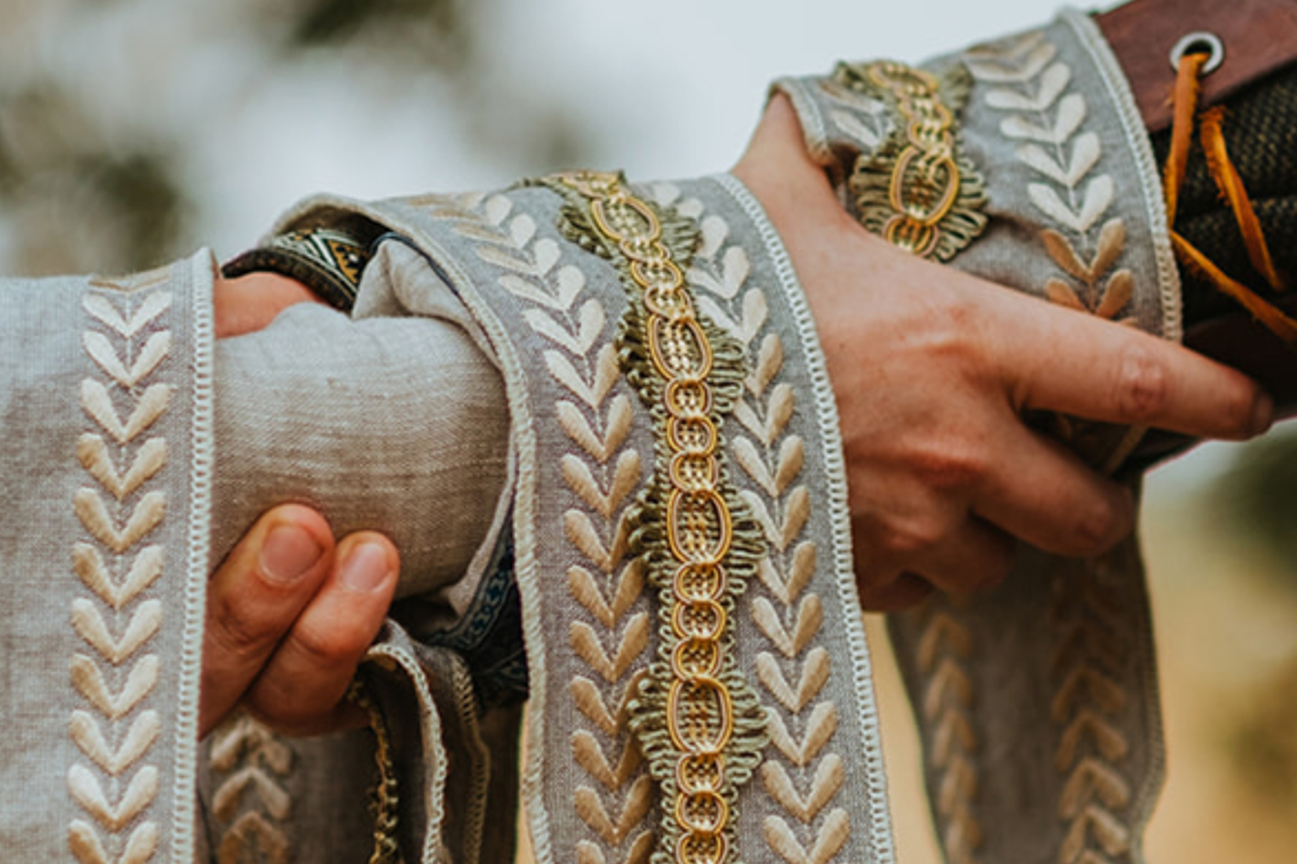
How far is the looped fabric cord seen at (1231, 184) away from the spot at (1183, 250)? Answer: Around 0.7 inches.
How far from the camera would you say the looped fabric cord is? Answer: It's roughly 30.5 inches from the lens.
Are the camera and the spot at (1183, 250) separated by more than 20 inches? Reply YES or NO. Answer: YES
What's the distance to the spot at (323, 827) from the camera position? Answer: Its depth is about 31.8 inches.
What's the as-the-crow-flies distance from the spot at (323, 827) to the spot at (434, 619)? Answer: Just about 2.8 inches.
